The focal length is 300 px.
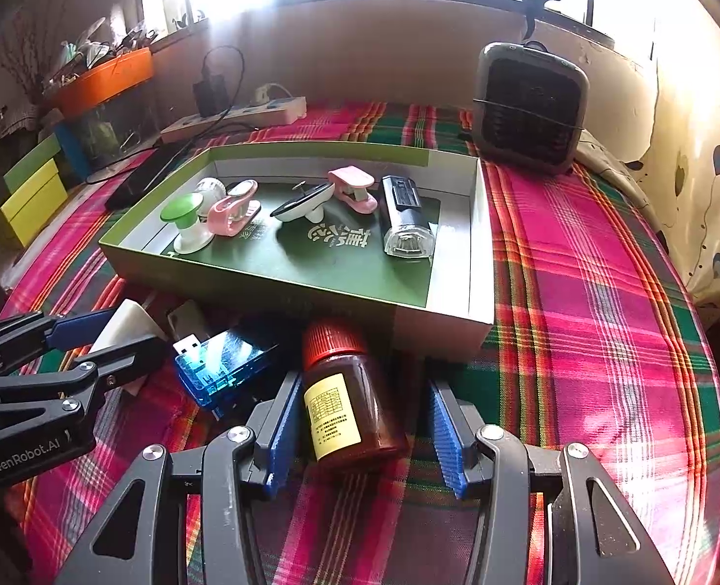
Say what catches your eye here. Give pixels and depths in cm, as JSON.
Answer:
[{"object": "red cap", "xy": [334, 343], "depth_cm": 10.8}, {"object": "black flashlight", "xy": [406, 212], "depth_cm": 16.7}, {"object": "green box", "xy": [442, 324], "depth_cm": 11.0}, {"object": "grey heater", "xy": [530, 105], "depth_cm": 21.3}, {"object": "white charger", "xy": [125, 322], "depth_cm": 11.4}]

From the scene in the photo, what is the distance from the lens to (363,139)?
11.62 inches

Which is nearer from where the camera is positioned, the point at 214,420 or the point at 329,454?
the point at 329,454

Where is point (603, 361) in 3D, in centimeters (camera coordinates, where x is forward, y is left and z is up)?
(12.3, -13.5, -3.7)

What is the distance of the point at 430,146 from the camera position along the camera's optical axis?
28.4 centimetres

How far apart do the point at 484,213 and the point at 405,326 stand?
8.2 centimetres

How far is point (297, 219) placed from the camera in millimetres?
201

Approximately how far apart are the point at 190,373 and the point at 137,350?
40 millimetres

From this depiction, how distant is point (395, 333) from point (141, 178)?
364 millimetres

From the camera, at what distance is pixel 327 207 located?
209 millimetres

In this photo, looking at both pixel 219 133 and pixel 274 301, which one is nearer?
pixel 274 301

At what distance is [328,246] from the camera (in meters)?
0.18

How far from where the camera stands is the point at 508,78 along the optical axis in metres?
0.21

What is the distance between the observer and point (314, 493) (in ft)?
0.32

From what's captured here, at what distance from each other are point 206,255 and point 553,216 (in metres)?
0.27

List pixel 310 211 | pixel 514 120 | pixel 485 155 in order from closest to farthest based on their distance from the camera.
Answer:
1. pixel 310 211
2. pixel 514 120
3. pixel 485 155

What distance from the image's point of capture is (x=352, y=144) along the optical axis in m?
0.21

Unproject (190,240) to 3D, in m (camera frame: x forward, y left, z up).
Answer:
(0.183, 0.118, 0.037)
